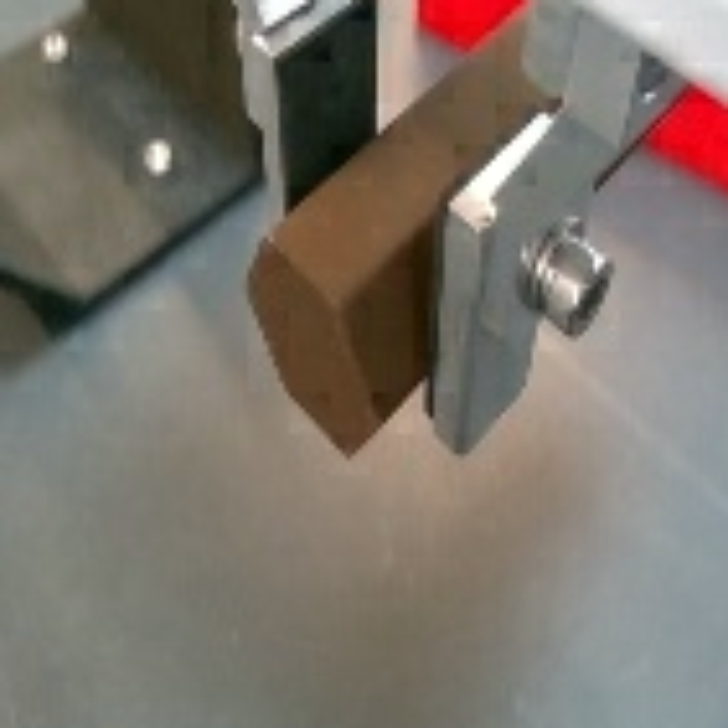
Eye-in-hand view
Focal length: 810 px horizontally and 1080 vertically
Does the gap between the lens and the spot at pixel (64,622) exceed 500 mm?
A: No B: Yes
Answer: A: No
I want to know how far the spot at pixel (364,348) is from the camera.
A: 126 mm B: 63 mm
Answer: A: 126 mm
How far off is the spot at pixel (637,472) from whoever took this picture?
A: 371 mm B: 225 mm
Answer: B: 225 mm
